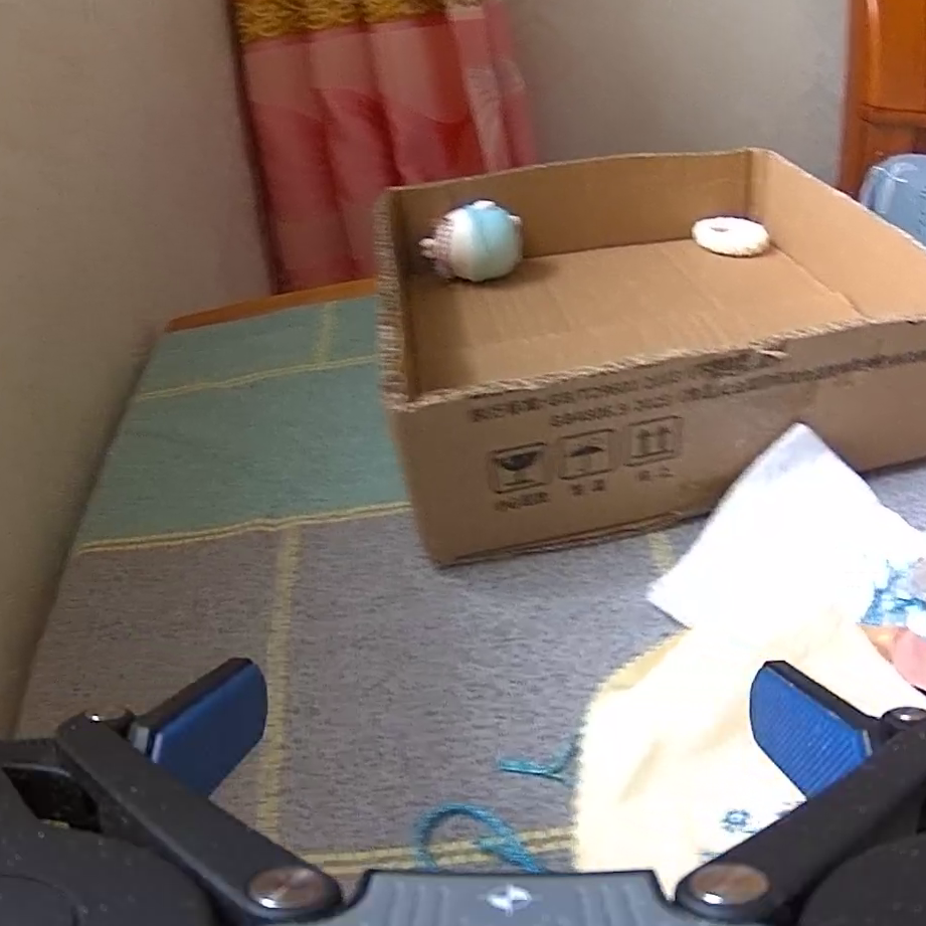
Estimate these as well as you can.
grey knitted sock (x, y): Not found
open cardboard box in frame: Yes
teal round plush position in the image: 483,244
